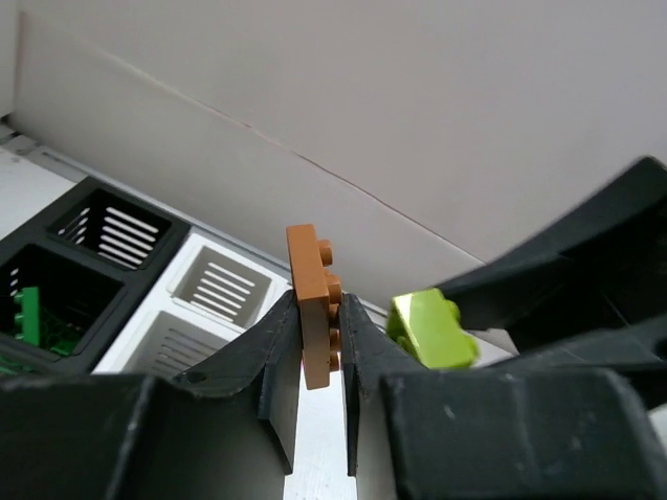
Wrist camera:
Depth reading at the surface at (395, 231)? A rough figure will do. 65 cm
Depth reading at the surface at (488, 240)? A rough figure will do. 65 cm
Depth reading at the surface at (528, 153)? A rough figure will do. 56 cm
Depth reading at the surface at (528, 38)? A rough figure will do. 48 cm
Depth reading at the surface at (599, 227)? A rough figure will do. 16 cm
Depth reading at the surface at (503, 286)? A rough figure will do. 17 cm
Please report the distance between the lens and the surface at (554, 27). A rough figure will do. 47 cm
